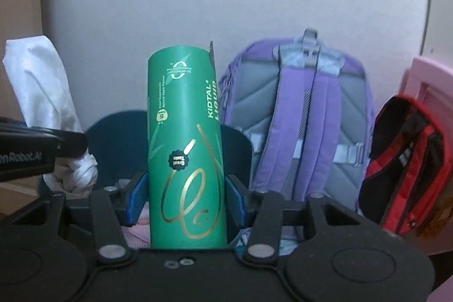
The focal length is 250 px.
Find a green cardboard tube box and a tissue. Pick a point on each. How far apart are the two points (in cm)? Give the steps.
Green cardboard tube box: pixel (184, 146), depth ≈ 12.8 cm
Tissue: pixel (41, 85), depth ≈ 14.6 cm
Offset across the image ≈ 10.3 cm
Depth offset = 14.6 - 12.8 = 1.8 cm
Distance = sqrt(offset across the image^2 + depth offset^2) = sqrt(10.3^2 + 1.8^2) = 10.5 cm
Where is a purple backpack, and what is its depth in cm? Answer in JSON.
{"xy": [301, 119], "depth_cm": 43.2}
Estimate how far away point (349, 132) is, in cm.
42.4
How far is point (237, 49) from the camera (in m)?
0.564
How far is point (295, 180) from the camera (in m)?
0.451
